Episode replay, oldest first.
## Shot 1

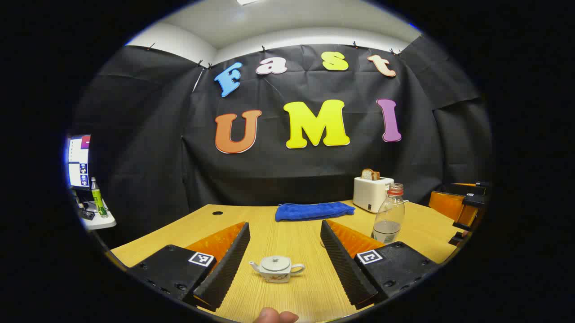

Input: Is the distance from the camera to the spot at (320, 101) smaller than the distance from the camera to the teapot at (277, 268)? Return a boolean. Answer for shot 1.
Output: false
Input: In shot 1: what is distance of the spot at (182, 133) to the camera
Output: 0.789 meters
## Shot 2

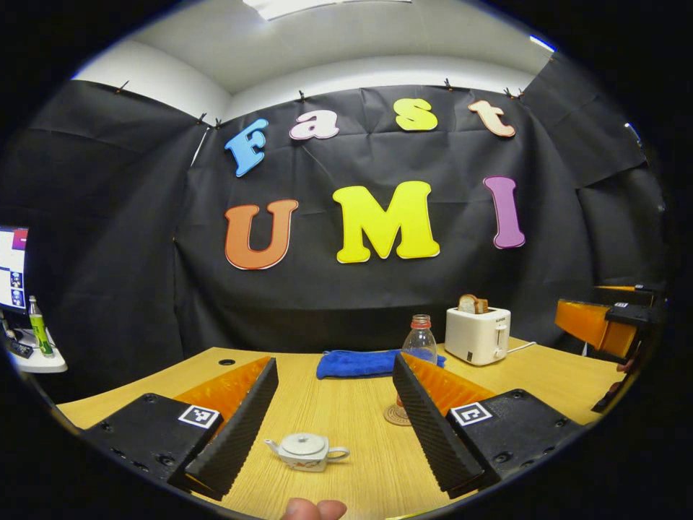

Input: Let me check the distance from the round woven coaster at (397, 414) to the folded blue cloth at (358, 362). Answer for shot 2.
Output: 0.255 meters
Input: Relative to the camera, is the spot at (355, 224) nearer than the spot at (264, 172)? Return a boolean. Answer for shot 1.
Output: true
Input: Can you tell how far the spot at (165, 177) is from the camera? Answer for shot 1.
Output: 0.638 meters
